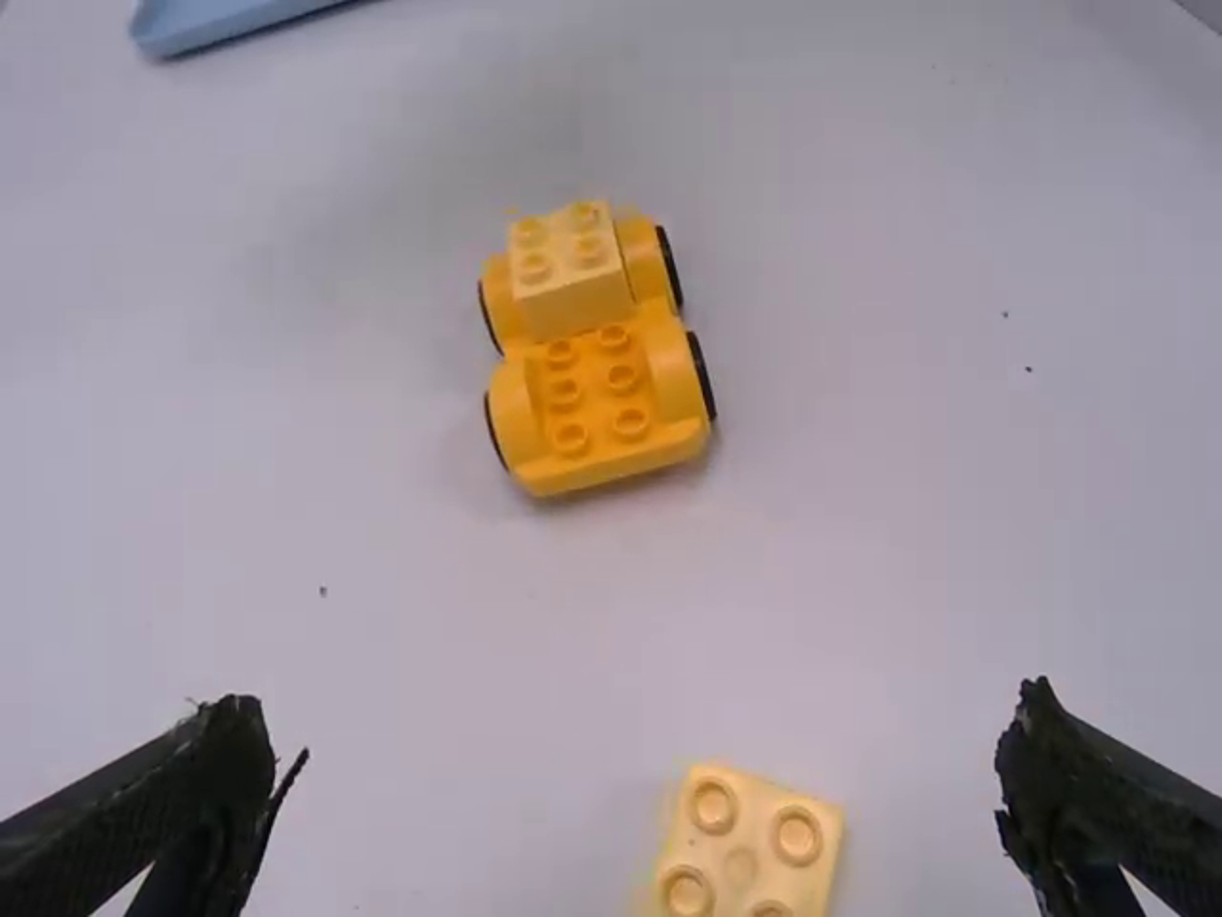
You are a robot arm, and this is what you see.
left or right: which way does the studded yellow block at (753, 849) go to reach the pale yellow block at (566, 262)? left
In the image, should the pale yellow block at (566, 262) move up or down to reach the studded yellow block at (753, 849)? down
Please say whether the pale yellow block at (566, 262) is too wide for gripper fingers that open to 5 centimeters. nope
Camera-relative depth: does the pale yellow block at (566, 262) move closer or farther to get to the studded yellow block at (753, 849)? closer
